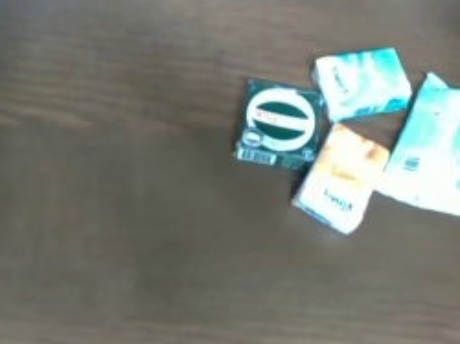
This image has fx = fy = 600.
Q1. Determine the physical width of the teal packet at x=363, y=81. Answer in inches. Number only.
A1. 2.1

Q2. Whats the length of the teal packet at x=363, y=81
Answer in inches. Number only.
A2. 2.9

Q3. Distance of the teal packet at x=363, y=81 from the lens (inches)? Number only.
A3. 19.5

